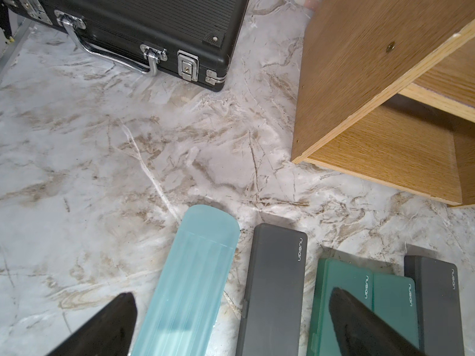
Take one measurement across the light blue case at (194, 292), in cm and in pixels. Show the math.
Actual size ≈ 7.5 cm
Edge pixels: (159, 279), (220, 302)
Size in pixels = √((220 - 159)² + (302 - 279)²) = 65 px
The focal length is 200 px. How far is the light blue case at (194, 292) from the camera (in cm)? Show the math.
Depth = focal length · actual size / size in pixels = 200 · 7.5 / 65 = 23.1 cm
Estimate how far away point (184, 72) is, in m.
0.278
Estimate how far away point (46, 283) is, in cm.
21.9
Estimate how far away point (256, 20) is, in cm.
36.5
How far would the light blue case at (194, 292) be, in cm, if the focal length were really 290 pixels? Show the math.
Depth = focal length · actual size / size in pixels = 290 · 7.5 / 65 = 33.5 cm
